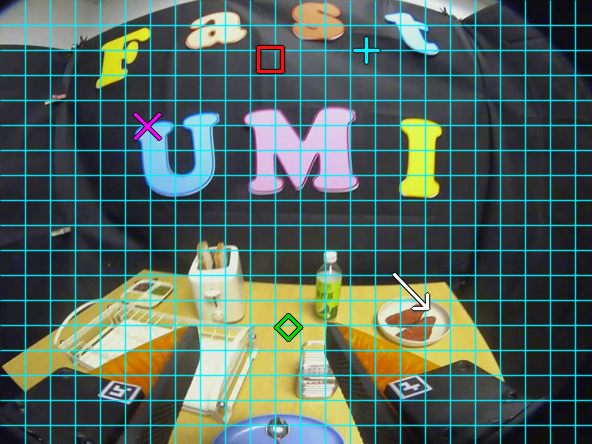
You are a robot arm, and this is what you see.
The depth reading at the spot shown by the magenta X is 71.8 cm.
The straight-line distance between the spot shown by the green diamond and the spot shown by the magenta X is 85.4 cm.
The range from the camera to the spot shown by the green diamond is 57.8 cm.
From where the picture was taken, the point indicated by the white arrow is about 59.1 cm away.
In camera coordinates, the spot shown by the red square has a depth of 65.9 cm.
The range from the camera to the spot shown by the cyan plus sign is 64.5 cm.
